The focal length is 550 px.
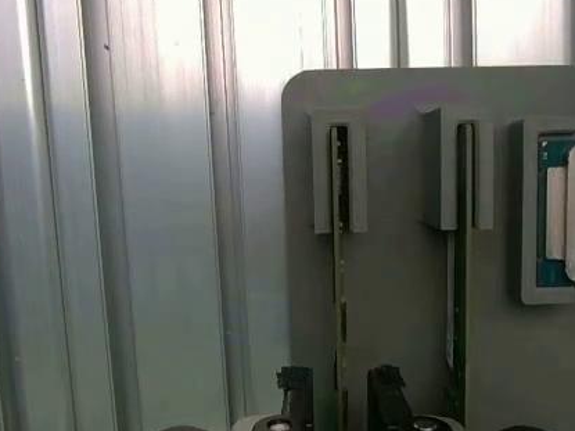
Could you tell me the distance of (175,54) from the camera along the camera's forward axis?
18.3cm

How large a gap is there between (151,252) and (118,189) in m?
0.02

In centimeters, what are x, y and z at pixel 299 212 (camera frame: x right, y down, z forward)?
(0.4, -0.1, 17.9)

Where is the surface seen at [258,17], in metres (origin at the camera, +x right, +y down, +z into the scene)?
(-0.009, -0.065, 0.180)

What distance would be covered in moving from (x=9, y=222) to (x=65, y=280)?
0.090 ft

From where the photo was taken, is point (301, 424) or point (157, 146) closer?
point (301, 424)

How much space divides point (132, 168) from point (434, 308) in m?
0.11

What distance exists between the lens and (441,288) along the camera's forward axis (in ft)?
0.58

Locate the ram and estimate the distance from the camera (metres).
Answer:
[341,255], 0.165 metres

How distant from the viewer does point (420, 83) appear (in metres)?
0.17

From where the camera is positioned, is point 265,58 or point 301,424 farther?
point 265,58

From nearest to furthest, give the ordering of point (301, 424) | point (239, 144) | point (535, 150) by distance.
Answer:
point (301, 424), point (535, 150), point (239, 144)

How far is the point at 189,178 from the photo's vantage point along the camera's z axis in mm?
186

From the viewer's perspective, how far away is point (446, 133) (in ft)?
0.50

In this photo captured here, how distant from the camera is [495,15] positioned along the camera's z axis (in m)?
0.18

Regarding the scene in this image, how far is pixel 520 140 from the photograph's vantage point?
165 millimetres

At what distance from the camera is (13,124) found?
186 millimetres

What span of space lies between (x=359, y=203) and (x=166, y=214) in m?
0.07
